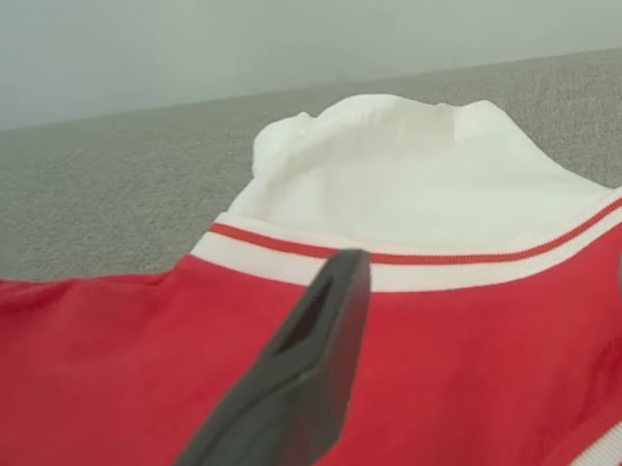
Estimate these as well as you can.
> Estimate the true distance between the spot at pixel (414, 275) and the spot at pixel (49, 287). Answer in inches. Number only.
4.7
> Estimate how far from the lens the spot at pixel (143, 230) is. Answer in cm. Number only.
29.0
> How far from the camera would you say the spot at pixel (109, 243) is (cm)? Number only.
29.0
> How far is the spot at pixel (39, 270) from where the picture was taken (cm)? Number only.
29.0
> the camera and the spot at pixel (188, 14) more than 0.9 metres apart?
Nope.
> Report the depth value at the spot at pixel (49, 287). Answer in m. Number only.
0.239
